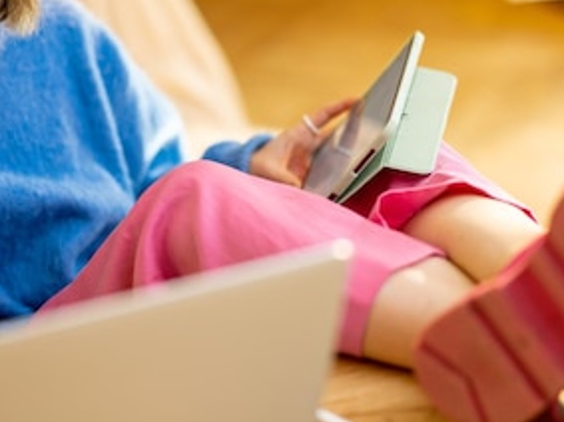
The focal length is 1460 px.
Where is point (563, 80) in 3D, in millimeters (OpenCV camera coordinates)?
(536, -250, 2828)

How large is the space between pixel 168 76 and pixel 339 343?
143 centimetres

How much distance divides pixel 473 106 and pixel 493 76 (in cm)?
15

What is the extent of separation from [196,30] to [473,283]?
1.47 meters

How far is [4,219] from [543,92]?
1.59 meters

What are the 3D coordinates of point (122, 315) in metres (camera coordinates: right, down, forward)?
(-0.09, 0.06, 0.81)

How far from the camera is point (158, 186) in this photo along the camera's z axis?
1.22 meters

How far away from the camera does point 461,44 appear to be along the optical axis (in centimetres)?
301

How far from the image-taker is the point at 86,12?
152 centimetres

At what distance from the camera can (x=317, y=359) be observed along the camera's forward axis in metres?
0.91

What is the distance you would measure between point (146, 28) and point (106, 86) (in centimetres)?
107

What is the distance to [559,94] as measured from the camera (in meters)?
2.77

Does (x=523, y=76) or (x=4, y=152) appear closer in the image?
(x=4, y=152)

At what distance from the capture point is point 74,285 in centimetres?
129

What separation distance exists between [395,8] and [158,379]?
2.42m

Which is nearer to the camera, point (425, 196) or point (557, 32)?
point (425, 196)

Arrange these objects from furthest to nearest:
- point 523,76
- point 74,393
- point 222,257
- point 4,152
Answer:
point 523,76, point 4,152, point 222,257, point 74,393

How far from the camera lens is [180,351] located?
0.85 meters

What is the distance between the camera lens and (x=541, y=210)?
2.35 m

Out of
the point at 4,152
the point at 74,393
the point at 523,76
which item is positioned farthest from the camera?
the point at 523,76

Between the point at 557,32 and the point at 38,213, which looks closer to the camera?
the point at 38,213

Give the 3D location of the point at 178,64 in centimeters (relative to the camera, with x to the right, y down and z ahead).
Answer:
(-18, -26, 257)

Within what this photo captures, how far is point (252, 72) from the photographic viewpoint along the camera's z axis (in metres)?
2.95
